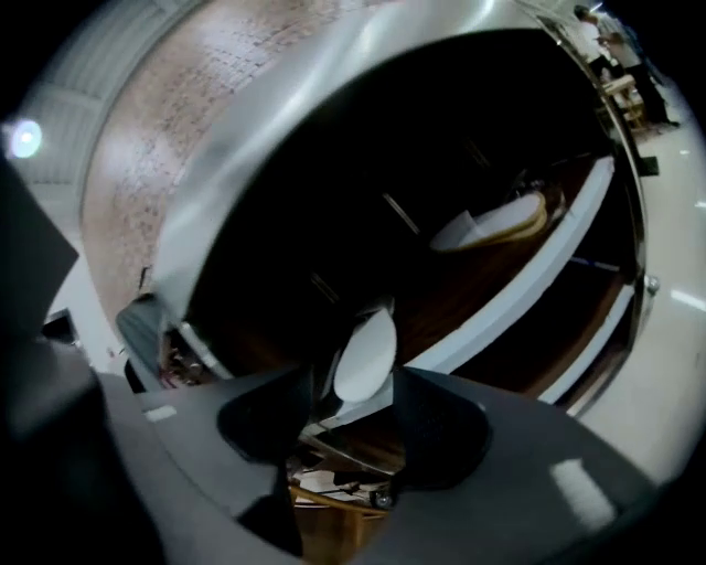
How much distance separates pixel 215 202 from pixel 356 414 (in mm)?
277

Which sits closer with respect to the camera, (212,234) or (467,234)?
(212,234)

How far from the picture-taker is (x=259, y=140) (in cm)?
8.6

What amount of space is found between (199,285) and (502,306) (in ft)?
1.038

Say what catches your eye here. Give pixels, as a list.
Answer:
- slipper (365, 354)

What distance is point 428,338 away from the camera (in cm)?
19.2

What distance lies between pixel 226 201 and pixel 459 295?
0.273 m

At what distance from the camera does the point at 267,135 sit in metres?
0.086

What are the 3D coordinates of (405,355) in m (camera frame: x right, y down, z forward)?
(0.065, 0.096, 0.199)

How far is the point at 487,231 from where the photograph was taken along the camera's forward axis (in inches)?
8.34

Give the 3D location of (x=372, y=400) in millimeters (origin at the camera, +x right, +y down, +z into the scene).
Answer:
(22, 149, 182)

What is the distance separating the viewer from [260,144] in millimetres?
89

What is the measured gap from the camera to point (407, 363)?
186mm

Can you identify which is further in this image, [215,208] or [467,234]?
[467,234]

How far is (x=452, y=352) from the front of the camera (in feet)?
0.506

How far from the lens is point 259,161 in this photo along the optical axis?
0.315 feet

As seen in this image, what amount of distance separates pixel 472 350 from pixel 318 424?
23.0 cm
